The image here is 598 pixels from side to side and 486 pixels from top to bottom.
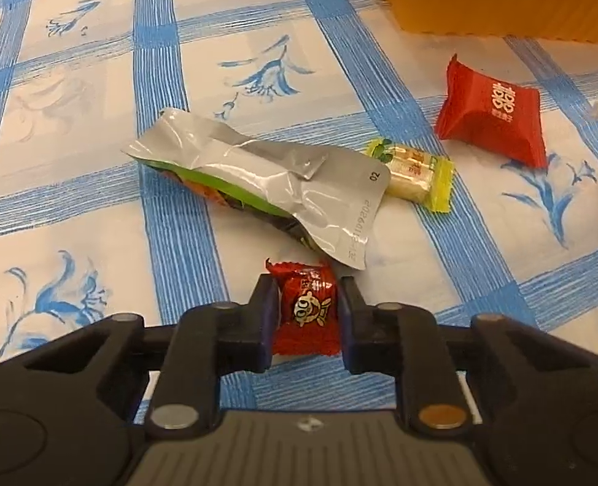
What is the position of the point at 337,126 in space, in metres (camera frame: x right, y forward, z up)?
(0.019, 0.225, 0.059)

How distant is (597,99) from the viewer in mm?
241

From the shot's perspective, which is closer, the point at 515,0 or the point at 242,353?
the point at 242,353

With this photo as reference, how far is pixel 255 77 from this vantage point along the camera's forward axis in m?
0.240

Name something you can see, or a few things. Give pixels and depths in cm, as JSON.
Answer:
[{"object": "large red packet", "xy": [493, 118], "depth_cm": 20.0}, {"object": "silver pouch", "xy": [259, 179], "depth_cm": 18.3}, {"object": "yellow-wrapped bar", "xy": [414, 173], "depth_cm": 19.9}, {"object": "counter", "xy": [13, 106], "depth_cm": 23.1}, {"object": "small red candy", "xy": [307, 308], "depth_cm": 14.9}]

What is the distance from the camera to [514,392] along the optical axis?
0.068 m

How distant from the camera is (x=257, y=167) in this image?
0.611 ft

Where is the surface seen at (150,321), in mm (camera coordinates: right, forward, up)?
(-60, 178, -33)

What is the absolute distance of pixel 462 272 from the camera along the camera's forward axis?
0.189 meters

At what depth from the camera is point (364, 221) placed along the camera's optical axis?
19.8 centimetres

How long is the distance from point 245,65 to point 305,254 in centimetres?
12.1

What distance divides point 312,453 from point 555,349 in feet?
0.175

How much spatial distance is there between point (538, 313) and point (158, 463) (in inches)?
6.91

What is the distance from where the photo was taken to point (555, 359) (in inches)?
3.06

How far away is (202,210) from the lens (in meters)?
0.202

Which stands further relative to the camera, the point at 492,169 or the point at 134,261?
the point at 492,169

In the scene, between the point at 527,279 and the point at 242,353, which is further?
the point at 527,279

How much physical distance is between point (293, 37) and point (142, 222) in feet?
0.479
